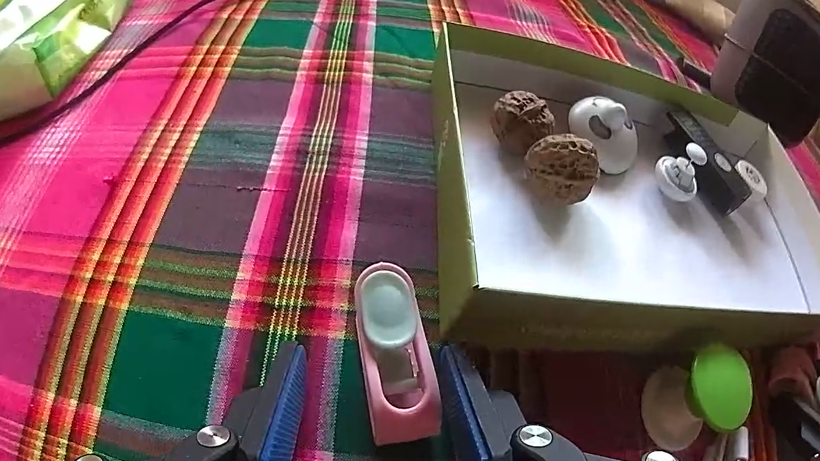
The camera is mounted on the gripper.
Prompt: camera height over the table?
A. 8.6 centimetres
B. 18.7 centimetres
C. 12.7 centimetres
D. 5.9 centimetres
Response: C

